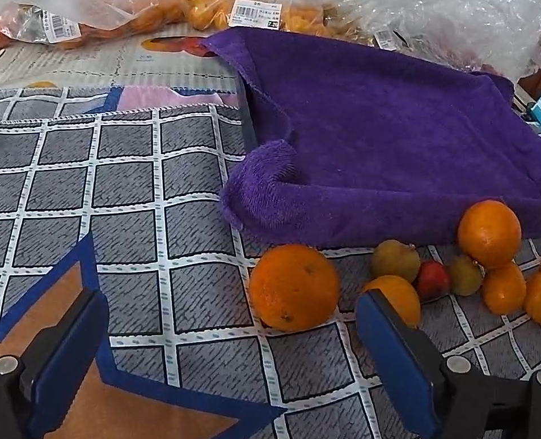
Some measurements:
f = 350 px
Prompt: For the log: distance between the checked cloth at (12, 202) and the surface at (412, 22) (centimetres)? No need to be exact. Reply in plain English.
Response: About 43 cm, straight-line.

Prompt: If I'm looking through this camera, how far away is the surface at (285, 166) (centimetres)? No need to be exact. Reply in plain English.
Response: It's roughly 17 cm from the lens.

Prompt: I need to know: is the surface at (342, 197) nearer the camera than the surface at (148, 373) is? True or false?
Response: False

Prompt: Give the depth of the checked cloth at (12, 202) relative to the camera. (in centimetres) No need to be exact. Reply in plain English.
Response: About 16 cm.

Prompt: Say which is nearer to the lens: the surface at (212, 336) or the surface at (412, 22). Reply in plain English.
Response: The surface at (212, 336) is the nearer one.

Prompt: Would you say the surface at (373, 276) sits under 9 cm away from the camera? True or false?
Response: False

